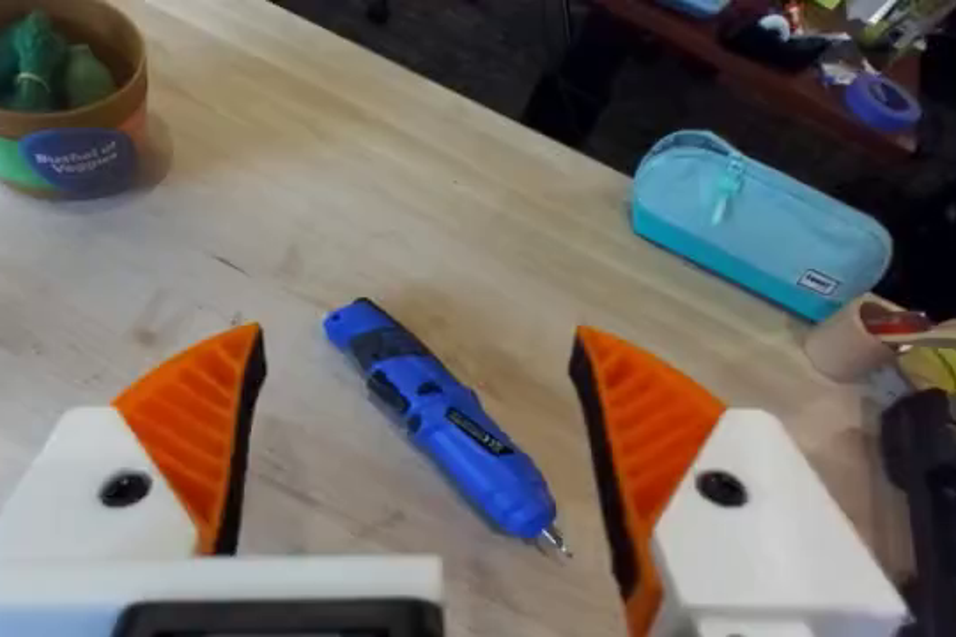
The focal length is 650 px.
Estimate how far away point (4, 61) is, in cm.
44.5
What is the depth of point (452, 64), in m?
1.945
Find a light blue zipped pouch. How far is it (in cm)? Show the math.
Position in the image: (756, 223)
Endpoints: (729, 280), (785, 175)
Size in the image = √((785 − 729)² + (280 − 175)²) = 119 px
Physical size ≈ 10.2 cm
Depth = focal length × physical size ÷ size in the image = 650 × 10.2 ÷ 119 = 55.7 cm
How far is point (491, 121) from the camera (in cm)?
64.8
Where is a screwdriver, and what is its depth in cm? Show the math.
Position in the image: (443, 422)
Endpoints: (343, 307), (566, 554)
Size in the image = √((566 − 343)² + (554 − 307)²) = 333 px
Physical size ≈ 23.4 cm
Depth = focal length × physical size ÷ size in the image = 650 × 23.4 ÷ 333 = 45.7 cm
